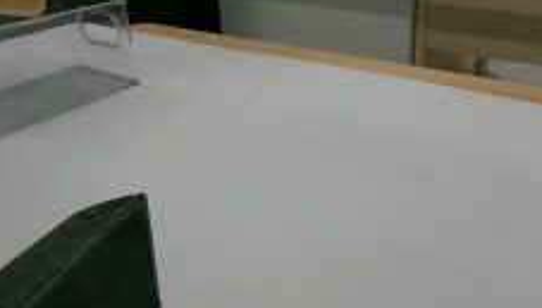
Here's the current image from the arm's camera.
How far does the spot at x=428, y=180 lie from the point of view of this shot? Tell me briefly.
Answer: Close to 30.3cm.
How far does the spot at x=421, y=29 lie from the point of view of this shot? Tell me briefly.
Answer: Close to 152.0cm.
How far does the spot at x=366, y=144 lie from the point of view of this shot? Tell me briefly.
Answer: Close to 35.1cm.
